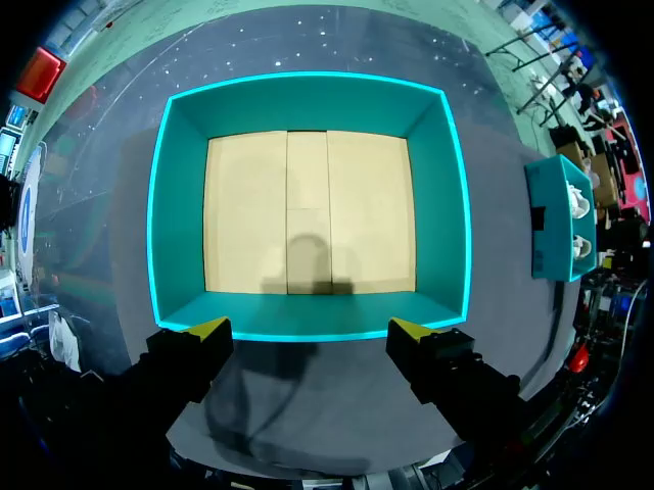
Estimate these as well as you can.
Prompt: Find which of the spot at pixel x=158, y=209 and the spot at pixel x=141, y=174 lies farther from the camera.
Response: the spot at pixel x=141, y=174

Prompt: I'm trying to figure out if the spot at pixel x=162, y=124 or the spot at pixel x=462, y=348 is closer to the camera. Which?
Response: the spot at pixel x=462, y=348

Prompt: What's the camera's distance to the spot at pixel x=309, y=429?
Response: ~34.3 centimetres

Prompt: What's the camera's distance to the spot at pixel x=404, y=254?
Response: ~33.8 centimetres

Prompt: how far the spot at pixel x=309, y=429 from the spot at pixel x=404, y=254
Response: ~41.9 centimetres

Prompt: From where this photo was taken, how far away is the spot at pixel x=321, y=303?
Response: ~28.8 centimetres

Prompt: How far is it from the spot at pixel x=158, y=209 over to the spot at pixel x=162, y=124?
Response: ~11.4 centimetres

